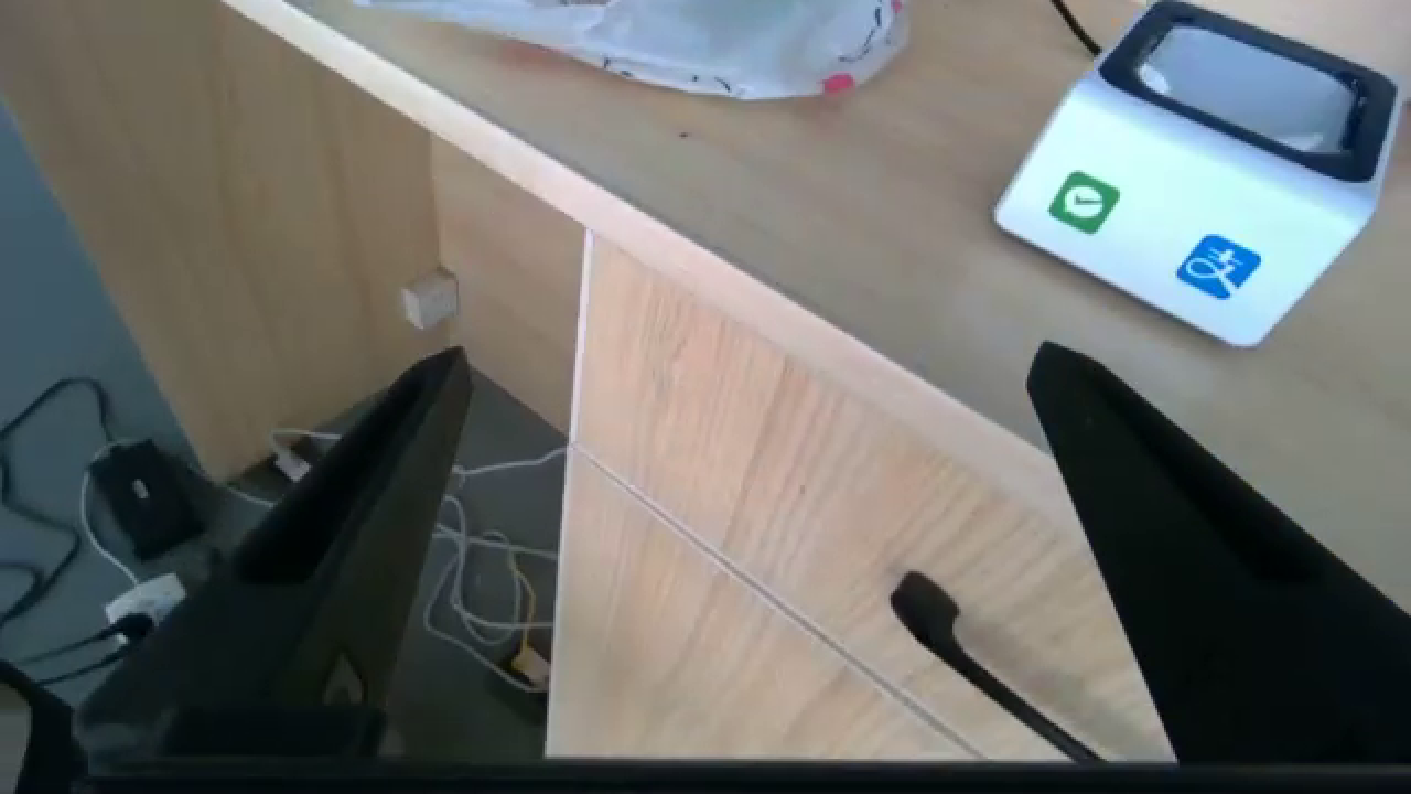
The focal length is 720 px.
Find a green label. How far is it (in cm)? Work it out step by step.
Location: (1085, 201)
Endpoints: (1061, 191), (1110, 215)
Apparent size = √((1110 − 1061)² + (215 − 191)²) = 55 px
Actual size ≈ 1.7 cm
Distance = focal length × actual size ÷ apparent size = 720 × 1.7 ÷ 55 = 22.3 cm
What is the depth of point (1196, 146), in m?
0.207
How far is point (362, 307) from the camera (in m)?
1.267
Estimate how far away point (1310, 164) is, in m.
0.203
